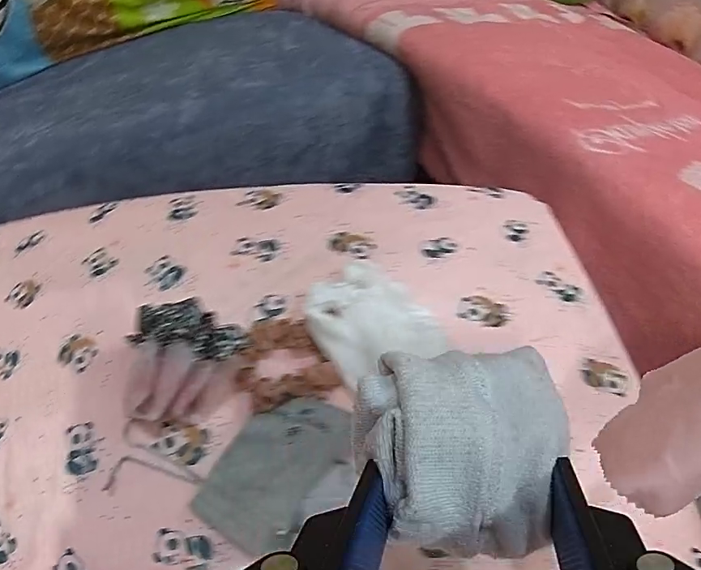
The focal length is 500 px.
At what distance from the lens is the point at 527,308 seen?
1.179 feet

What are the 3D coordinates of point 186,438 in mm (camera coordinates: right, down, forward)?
(-102, 87, 280)

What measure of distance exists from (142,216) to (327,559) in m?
0.401

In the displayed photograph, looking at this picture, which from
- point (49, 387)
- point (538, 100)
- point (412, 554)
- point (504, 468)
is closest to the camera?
point (504, 468)

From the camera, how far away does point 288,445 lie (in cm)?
25.7

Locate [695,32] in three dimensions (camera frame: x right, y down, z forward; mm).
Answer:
(706, -598, 805)

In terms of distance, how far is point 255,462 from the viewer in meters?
0.256

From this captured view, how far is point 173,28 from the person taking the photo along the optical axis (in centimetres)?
79.3

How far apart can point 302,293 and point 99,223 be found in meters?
0.216

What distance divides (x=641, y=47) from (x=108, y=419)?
3.335 ft

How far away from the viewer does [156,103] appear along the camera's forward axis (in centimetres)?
59.4

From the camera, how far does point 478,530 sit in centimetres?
9.8

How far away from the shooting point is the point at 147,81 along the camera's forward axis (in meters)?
0.648

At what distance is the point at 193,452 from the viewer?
0.275m

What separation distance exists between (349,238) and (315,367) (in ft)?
0.431

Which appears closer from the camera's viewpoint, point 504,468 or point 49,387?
point 504,468

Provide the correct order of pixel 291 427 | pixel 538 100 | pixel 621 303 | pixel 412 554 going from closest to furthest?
pixel 412 554, pixel 291 427, pixel 621 303, pixel 538 100

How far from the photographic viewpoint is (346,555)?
0.262 ft

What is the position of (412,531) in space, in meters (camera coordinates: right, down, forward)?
(0.012, 0.053, 0.099)

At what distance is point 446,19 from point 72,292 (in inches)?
25.36

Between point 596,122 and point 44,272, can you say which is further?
point 596,122

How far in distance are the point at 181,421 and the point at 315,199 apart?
0.738 ft

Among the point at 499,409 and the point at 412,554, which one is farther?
the point at 412,554
